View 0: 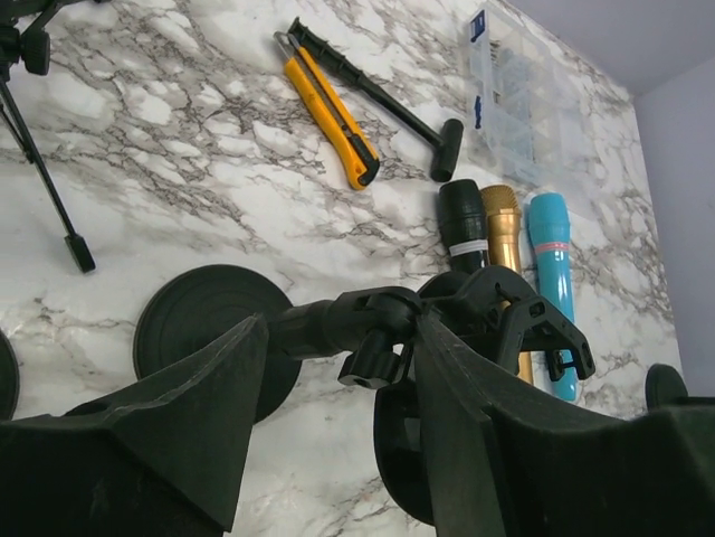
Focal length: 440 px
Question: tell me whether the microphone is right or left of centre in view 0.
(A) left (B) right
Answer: B

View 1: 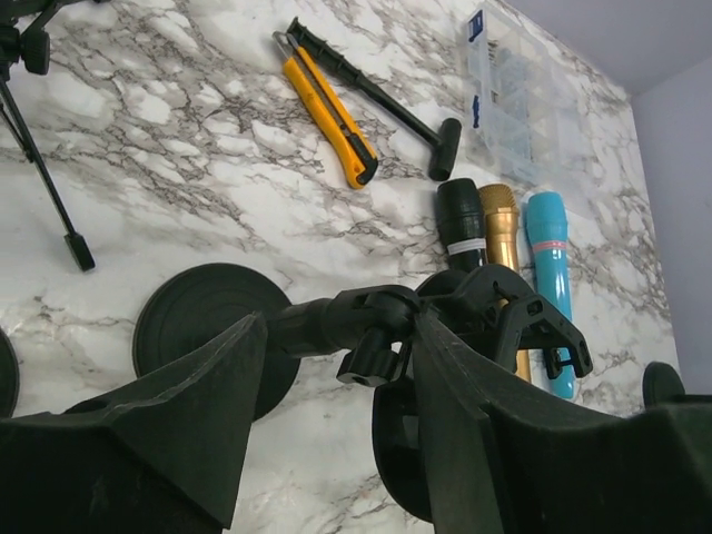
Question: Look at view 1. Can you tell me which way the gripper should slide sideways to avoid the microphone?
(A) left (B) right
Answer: A

